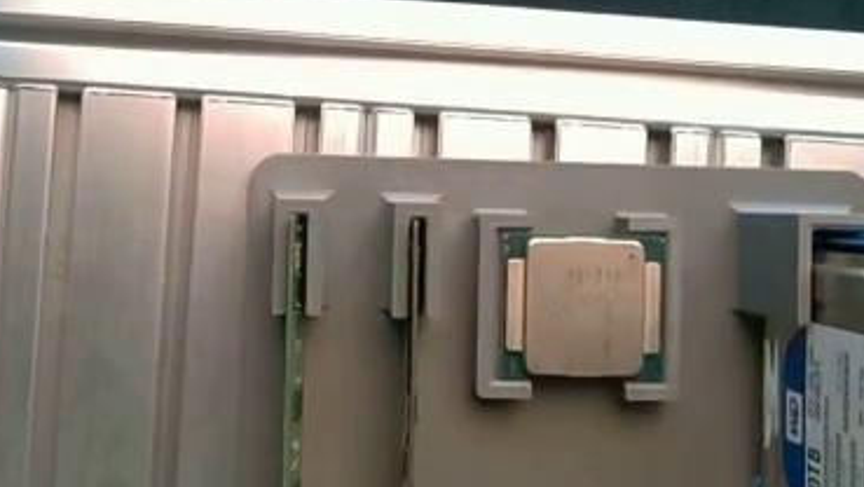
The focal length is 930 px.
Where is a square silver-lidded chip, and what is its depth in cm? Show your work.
Position in the image: (586, 282)
Edges: (584, 237), (584, 375)
Span in the image = 375 - 237 = 138 px
Actual span ≈ 4.3 cm
Depth = focal length · actual span / span in the image = 930 · 4.3 / 138 = 29.0 cm
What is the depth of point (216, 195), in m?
0.31
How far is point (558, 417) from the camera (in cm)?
30.0
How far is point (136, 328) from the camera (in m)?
0.30
